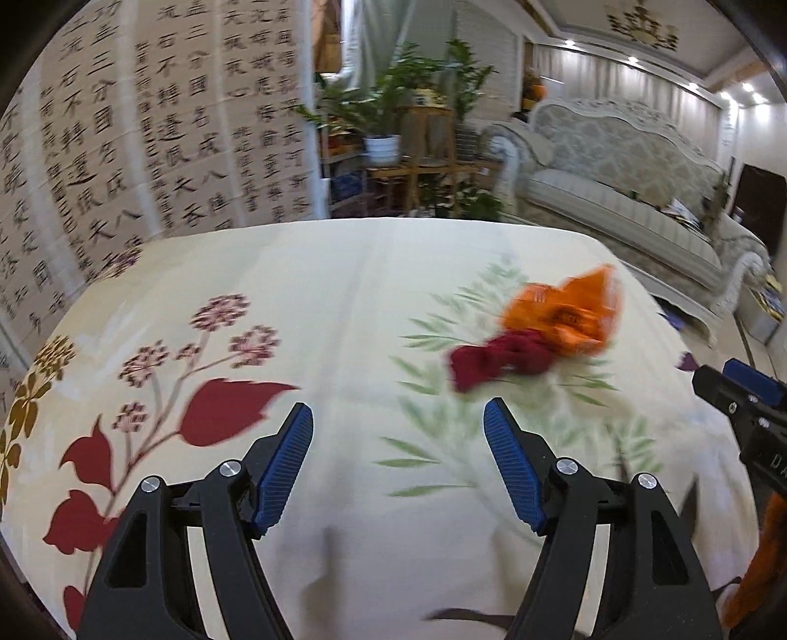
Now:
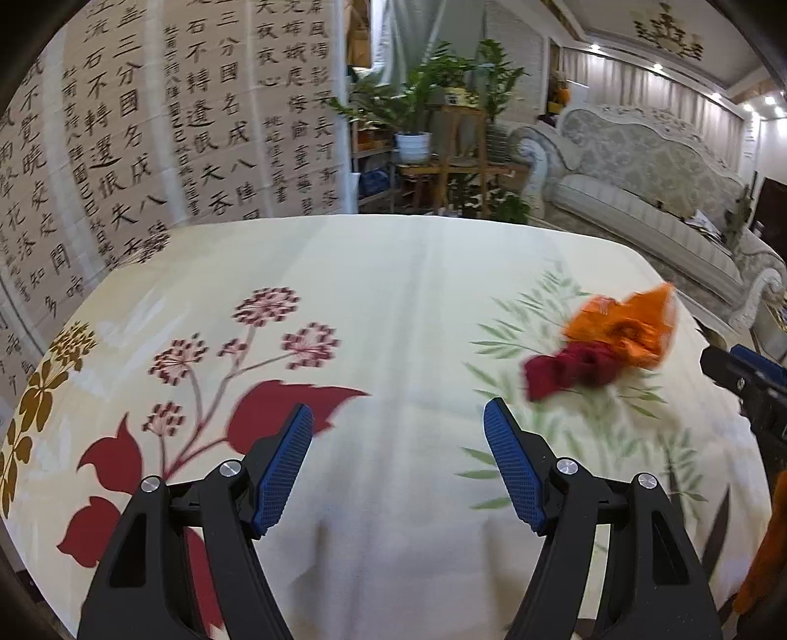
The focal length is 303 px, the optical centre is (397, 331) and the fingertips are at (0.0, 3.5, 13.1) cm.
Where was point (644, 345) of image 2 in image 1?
[582, 330]
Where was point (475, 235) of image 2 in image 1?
[423, 233]
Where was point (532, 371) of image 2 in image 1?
[457, 362]
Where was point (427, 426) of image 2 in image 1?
[351, 417]
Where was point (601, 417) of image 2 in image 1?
[537, 406]
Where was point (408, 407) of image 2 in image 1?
[336, 399]
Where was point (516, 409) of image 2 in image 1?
[443, 400]
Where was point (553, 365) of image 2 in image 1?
[479, 355]
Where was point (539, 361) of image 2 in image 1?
[464, 351]
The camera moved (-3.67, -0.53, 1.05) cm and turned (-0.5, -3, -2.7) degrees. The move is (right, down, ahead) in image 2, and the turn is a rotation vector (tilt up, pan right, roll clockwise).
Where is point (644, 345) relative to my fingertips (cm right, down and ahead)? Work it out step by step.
Same point in image 1: (582, 330)
Lens distortion: too large to triangulate
Depth ≈ 15.1 cm
Right of the camera ≈ 16.4 cm
Down from the camera ≈ 1.0 cm
From the fingertips = (right, down, depth) − fingertips = (16.4, 1.0, 15.1) − (0.0, 3.5, 13.1) = (16.4, -2.5, 2.0) cm
Would closing now pinch that exact spot? no
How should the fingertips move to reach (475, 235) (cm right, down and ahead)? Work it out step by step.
Same point in image 1: (423, 233)
Lens distortion: too large to triangulate
Depth ≈ 33.3 cm
Right of the camera ≈ 9.1 cm
Down from the camera ≈ -11.2 cm
From the fingertips = (right, down, depth) − fingertips = (9.1, -11.2, 33.3) − (0.0, 3.5, 13.1) = (9.1, -14.7, 20.2) cm
Would closing now pinch that exact spot? no
